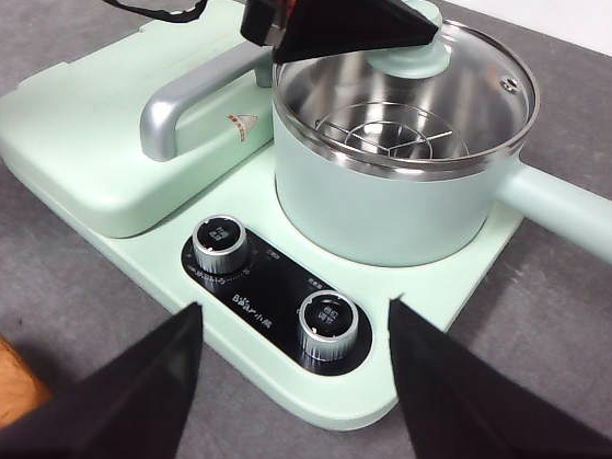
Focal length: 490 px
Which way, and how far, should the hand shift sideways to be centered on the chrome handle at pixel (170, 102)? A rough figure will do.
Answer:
3 in left
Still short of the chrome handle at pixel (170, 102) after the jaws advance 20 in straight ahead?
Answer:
no
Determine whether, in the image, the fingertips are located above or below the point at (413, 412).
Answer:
above
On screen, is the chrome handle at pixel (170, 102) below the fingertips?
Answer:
no
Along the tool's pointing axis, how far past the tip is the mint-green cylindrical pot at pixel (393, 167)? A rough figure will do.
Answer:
5 in
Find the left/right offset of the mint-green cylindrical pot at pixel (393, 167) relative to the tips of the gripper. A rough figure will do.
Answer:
2 in right
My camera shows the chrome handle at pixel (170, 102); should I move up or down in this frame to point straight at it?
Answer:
up
